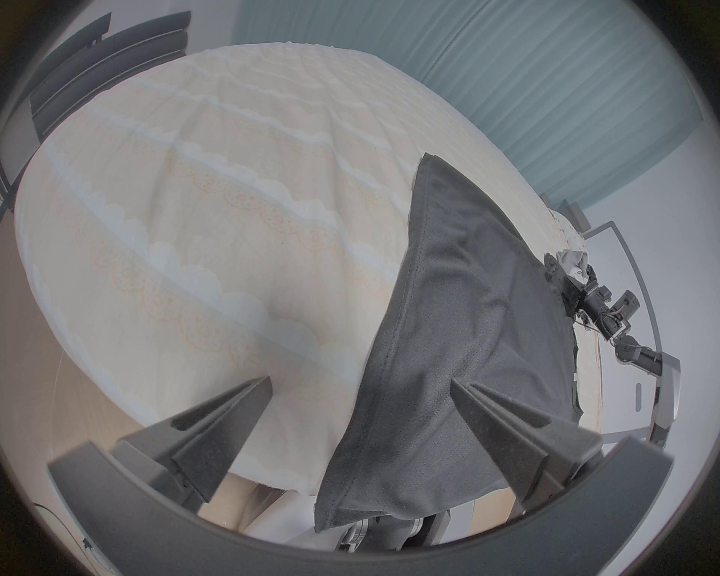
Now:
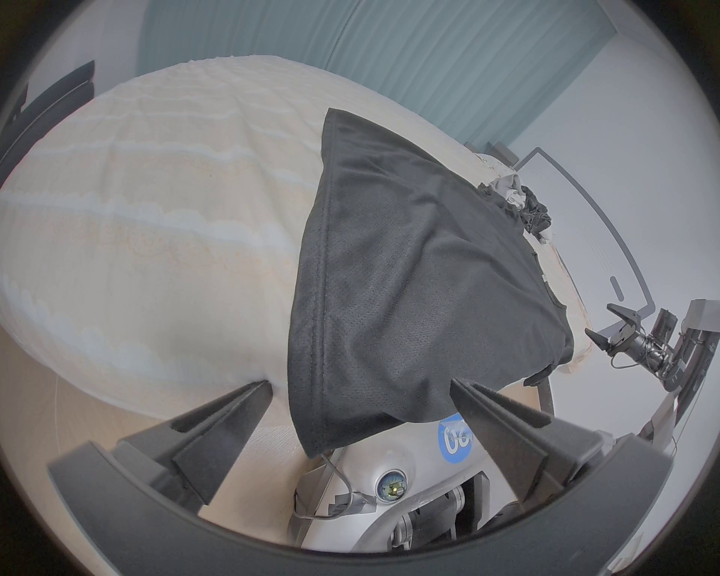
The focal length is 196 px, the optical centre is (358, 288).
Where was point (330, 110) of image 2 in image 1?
[425, 156]
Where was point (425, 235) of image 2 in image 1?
[482, 356]
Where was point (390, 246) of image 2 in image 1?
[447, 372]
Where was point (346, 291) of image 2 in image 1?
[390, 422]
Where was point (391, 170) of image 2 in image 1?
[473, 253]
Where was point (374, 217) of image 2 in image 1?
[442, 331]
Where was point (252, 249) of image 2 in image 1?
[315, 365]
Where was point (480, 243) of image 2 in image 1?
[529, 351]
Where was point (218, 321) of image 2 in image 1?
[270, 433]
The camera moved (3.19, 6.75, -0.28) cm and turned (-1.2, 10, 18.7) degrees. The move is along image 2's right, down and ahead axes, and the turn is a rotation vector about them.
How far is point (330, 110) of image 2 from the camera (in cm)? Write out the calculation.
Same point in image 1: (425, 156)
Lens distortion: too large to triangulate
Depth ≈ 22.7 cm
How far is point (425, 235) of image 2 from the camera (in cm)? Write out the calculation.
Same point in image 1: (482, 356)
Lens distortion: too large to triangulate
Depth ≈ 16.1 cm
